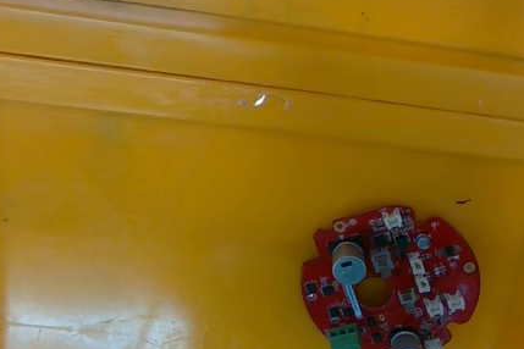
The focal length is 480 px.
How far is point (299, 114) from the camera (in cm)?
16.6
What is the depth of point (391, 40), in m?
0.224
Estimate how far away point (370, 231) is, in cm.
24.0
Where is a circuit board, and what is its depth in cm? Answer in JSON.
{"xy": [430, 276], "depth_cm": 24.4}
